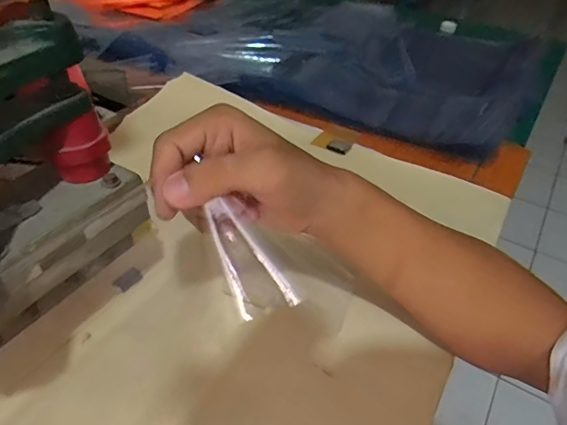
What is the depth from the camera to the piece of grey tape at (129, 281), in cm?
38.1
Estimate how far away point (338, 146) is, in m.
0.545
